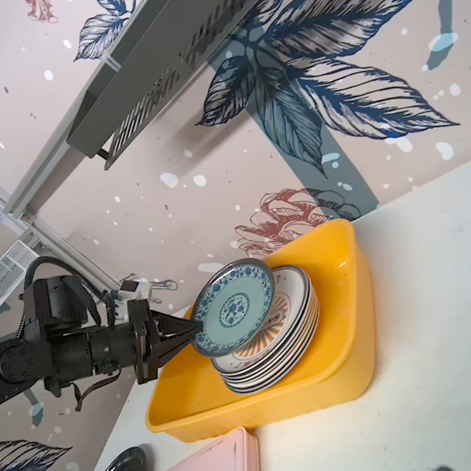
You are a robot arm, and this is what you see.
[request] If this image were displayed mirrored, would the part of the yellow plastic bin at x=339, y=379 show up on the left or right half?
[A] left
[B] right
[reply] A
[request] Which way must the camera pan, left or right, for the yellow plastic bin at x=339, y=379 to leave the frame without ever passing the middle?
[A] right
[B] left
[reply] B
